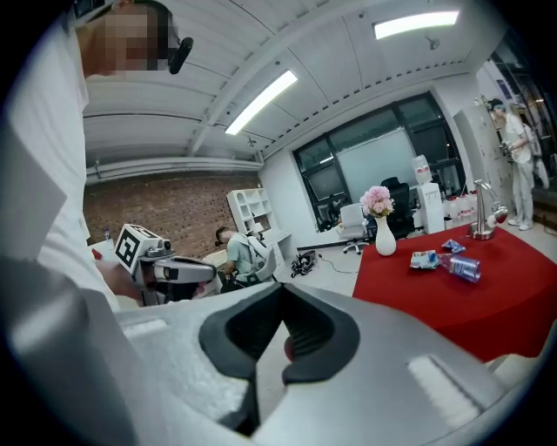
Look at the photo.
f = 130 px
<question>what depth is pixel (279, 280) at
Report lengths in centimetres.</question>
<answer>224.9 centimetres</answer>
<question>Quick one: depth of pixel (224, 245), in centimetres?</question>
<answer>245.6 centimetres</answer>
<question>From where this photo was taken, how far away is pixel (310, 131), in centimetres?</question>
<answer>253.9 centimetres</answer>
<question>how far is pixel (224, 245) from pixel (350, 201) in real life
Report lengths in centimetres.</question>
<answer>285.0 centimetres</answer>
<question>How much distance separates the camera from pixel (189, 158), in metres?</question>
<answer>1.885 metres</answer>
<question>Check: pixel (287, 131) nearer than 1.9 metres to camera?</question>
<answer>No</answer>
